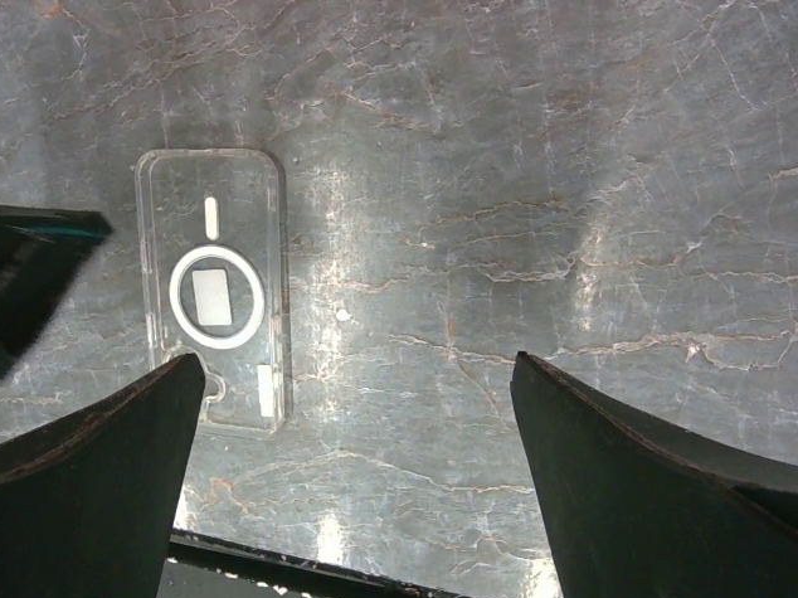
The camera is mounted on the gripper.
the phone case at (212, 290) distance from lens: 29 cm
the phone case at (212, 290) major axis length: 16 cm
